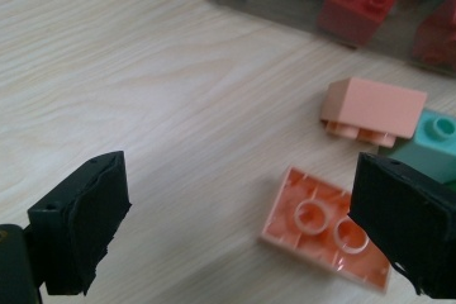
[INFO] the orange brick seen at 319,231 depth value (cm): 11.6
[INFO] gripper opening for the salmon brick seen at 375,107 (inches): 1.0
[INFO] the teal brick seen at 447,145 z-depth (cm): 11.2
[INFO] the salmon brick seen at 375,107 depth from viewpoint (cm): 11.5
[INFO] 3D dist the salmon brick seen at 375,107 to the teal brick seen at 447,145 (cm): 3.2
